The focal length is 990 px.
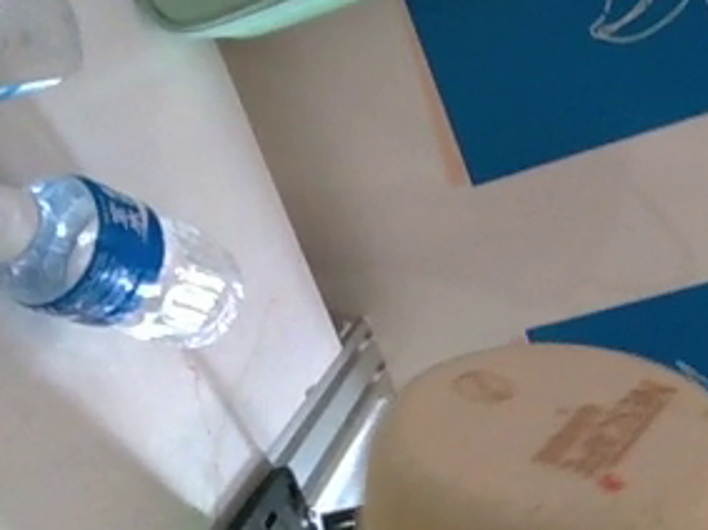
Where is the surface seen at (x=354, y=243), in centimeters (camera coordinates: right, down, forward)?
(0.1, -1.8, 80.0)

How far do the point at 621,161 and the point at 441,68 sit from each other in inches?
5.93

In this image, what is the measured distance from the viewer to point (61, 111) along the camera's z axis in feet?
1.736

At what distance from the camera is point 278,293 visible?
2.274ft

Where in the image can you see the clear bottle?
(93, 253)

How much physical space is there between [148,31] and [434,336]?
0.339 m

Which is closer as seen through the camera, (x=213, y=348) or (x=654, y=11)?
(x=213, y=348)

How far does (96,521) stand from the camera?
1.553ft

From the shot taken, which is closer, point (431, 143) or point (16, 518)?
point (16, 518)

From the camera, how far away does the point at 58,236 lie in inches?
16.75

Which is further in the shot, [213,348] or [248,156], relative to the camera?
[248,156]

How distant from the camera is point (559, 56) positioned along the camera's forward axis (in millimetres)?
704

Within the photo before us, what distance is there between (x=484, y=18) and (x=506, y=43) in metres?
0.025

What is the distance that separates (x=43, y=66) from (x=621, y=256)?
1.516ft

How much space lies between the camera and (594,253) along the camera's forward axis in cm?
74.8

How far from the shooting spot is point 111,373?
1.672 ft

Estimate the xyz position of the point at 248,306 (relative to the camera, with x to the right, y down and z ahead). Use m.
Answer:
(-0.068, 0.027, 0.653)

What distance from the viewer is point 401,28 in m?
0.729

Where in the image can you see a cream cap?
[556,501]
